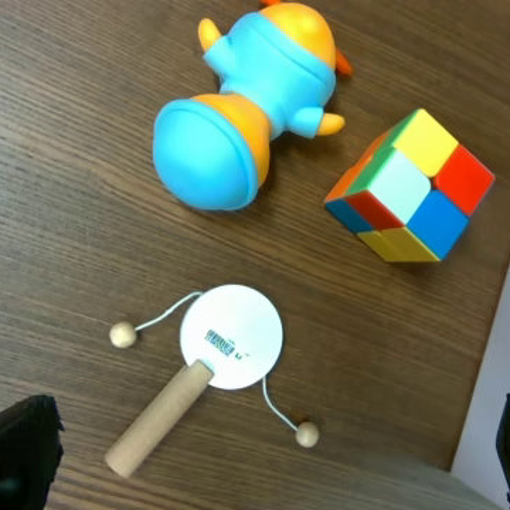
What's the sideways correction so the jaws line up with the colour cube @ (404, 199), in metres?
0.055 m right
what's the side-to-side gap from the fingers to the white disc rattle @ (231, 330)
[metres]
0.023 m left
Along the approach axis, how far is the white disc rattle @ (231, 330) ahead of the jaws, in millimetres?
Approx. 112 mm
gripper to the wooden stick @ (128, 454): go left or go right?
Left
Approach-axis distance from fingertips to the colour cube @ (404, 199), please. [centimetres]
Approx. 12.2 cm
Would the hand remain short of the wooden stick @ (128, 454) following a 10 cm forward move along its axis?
No
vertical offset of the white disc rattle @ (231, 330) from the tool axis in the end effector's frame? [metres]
0.057 m down
